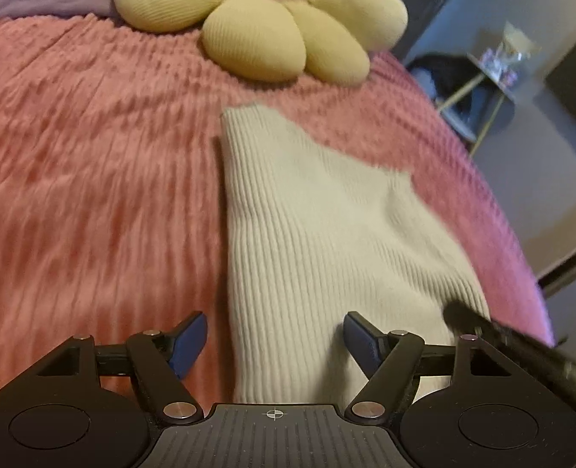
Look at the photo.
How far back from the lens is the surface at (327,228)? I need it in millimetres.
Roughly 196 millimetres.
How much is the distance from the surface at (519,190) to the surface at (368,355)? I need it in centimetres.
That's roughly 201.6 centimetres.
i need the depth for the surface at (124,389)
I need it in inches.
Approximately 4.7 inches.
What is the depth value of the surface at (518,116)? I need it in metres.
Somewhere near 1.549 metres.
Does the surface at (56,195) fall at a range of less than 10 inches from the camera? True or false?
true
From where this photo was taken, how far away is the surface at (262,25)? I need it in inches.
About 14.6 inches from the camera.
